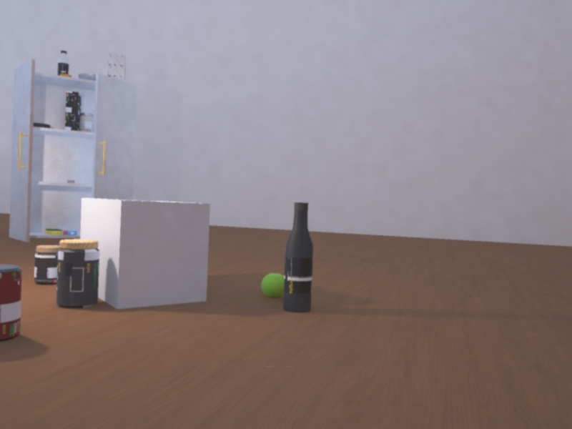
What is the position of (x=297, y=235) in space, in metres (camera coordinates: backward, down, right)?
(-1.064, 0.044, 0.025)

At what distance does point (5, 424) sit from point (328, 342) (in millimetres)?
490

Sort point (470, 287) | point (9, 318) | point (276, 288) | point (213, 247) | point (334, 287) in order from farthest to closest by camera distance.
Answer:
point (213, 247), point (470, 287), point (334, 287), point (276, 288), point (9, 318)

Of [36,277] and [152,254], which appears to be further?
[36,277]

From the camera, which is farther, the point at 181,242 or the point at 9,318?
the point at 181,242

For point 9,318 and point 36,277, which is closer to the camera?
point 9,318

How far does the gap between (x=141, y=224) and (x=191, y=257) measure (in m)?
0.136

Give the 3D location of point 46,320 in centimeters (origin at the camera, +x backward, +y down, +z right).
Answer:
(-90.6, 19.0, -42.8)

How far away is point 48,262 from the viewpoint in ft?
4.112

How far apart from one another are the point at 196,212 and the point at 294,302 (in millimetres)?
291

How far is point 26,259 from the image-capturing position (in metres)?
1.713

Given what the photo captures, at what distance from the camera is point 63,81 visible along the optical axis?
2651 millimetres

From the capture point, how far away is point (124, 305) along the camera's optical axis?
103.1 cm

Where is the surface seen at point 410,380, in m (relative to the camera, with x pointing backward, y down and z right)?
(-0.670, 0.220, 0.165)

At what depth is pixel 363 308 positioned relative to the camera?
1.133m

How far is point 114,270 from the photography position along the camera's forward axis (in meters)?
1.042

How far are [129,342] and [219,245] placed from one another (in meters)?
1.775

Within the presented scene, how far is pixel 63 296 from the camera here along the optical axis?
100.6 centimetres

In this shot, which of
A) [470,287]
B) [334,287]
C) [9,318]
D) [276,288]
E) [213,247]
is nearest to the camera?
[9,318]

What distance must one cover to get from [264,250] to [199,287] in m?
1.273

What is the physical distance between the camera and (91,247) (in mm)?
1024

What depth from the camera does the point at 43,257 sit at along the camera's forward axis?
125.0 centimetres

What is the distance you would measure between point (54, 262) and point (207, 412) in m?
0.875
